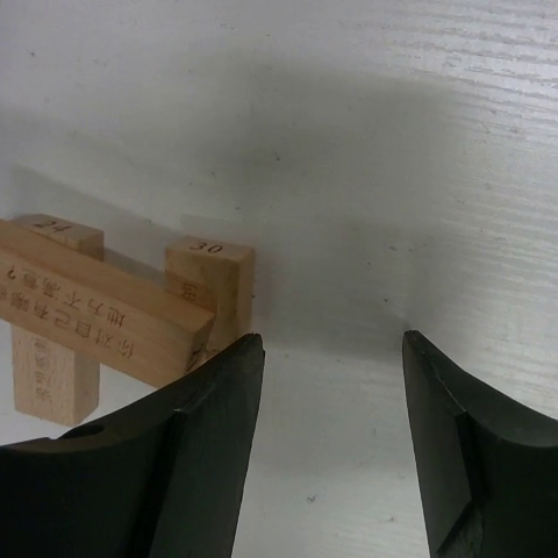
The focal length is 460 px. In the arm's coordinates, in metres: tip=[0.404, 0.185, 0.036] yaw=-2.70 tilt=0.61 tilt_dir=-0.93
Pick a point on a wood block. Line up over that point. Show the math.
Wood block: pixel (88, 307)
Going straight down, the gripper lands at: (336, 333)
Offset right in the image ≈ -0.067 m
Offset up in the image ≈ 0.018 m
Image right, in the arm's axes = (cos(yaw), sin(yaw)) = (cos(-2.70), sin(-2.70)) = (-0.904, -0.427)
Image up, in the arm's axes = (-sin(yaw), cos(yaw)) = (0.427, -0.904)
Move = offset right · image right + offset up · image up = -0.067 · (-0.904, -0.427) + 0.018 · (0.427, -0.904) = (0.068, 0.012) m
Goal = tip + move = (0.404, 0.185) + (0.068, 0.012) = (0.472, 0.197) m
Length of the move = √(0.068² + 0.012²) = 0.069 m
Lined up before moving (within 0.02 m)? 0.069 ≥ 0.02, so no
